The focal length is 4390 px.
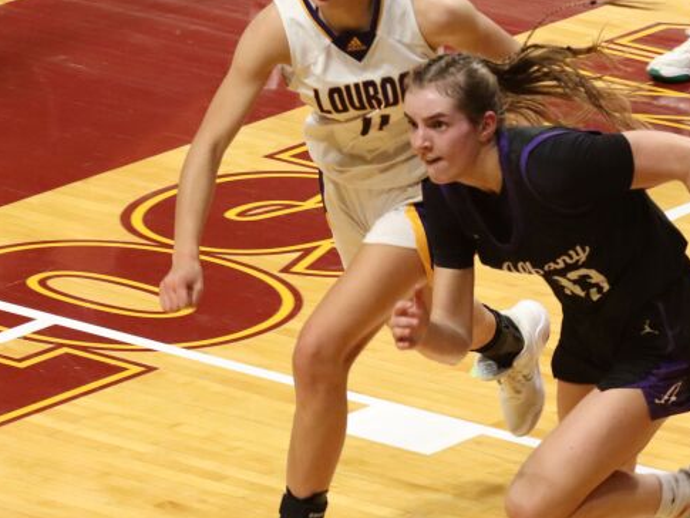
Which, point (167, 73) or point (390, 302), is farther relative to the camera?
point (167, 73)

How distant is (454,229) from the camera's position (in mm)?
9704

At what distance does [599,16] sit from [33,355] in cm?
598

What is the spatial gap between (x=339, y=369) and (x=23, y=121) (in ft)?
21.4

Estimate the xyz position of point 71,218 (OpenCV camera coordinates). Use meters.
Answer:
(-0.94, -0.14, 15.11)

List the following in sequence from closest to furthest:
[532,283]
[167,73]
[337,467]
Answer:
[337,467] → [532,283] → [167,73]

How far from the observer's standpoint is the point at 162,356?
523 inches

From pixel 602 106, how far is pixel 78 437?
2.94 meters

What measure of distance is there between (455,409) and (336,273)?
5.88ft

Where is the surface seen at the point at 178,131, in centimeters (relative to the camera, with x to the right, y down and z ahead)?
(-63, -48, 1659)

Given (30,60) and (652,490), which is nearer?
(652,490)

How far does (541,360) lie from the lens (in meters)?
13.4

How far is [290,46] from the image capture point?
35.0 ft

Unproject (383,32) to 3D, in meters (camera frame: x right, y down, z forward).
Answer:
(0.09, -0.55, 10.70)

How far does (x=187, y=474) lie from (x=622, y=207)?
9.00 feet

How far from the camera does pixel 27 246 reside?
48.1ft

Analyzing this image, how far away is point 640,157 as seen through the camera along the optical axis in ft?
30.2

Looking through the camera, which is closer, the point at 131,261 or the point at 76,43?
the point at 131,261

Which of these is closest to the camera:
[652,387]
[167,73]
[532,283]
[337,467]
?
[652,387]

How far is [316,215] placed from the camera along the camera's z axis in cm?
1532

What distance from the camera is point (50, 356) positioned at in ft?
43.5

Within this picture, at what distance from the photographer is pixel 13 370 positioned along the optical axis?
13069 mm

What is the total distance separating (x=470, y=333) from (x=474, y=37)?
4.00 feet
